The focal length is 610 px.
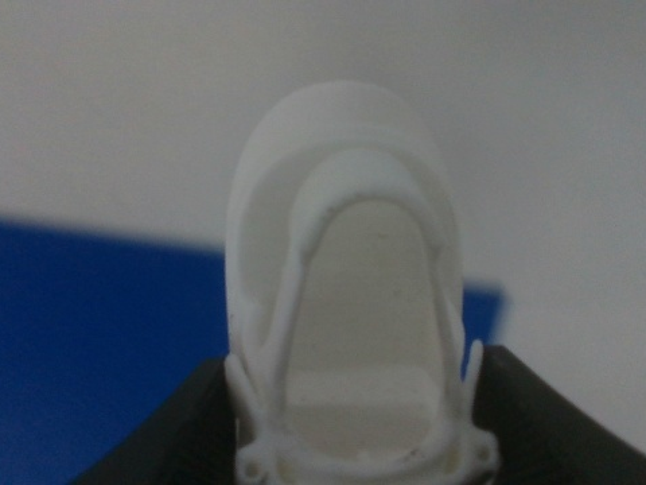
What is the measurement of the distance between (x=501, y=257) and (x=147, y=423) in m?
0.16

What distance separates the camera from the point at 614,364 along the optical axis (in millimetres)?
226

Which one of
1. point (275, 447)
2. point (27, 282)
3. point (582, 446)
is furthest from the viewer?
point (27, 282)

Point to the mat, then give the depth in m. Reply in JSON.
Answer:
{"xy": [53, 352], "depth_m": 0.199}

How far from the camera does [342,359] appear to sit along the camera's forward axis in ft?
0.46

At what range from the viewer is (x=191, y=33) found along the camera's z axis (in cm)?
19.0

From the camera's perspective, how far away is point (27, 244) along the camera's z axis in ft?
0.63

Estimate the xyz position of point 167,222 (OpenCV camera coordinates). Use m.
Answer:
(-0.050, -0.006, 0.199)

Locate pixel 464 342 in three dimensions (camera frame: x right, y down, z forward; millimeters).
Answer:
(52, 37, 223)

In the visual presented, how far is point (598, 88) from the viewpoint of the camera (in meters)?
0.21

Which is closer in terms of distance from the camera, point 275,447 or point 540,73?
point 275,447

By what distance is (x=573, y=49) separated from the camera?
20.3 centimetres

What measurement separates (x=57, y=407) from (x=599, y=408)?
0.634ft

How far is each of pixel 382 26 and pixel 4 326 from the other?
153mm

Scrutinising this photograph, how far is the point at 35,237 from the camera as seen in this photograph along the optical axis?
0.625 feet

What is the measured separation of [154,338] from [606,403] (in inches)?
6.59

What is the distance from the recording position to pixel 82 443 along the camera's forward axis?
0.678ft

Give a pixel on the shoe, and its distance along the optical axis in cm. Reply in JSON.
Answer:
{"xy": [342, 256], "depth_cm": 14.8}
